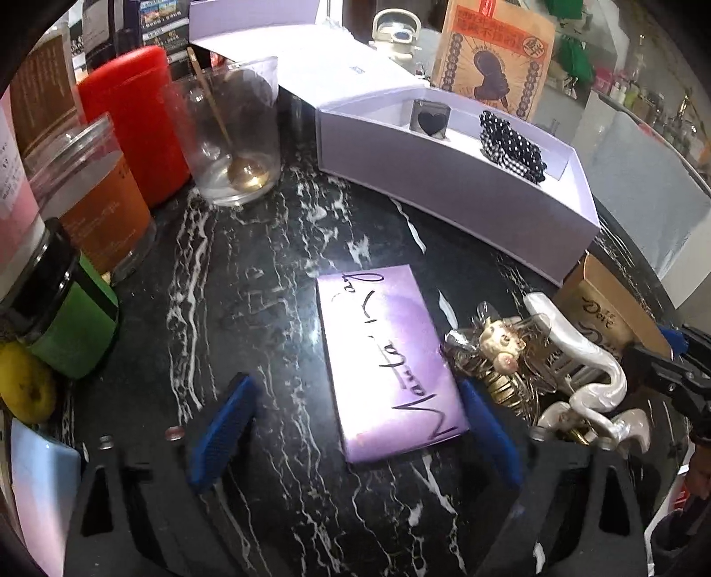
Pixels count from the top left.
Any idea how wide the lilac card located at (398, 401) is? 1.8 in
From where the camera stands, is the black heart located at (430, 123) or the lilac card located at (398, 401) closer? The lilac card
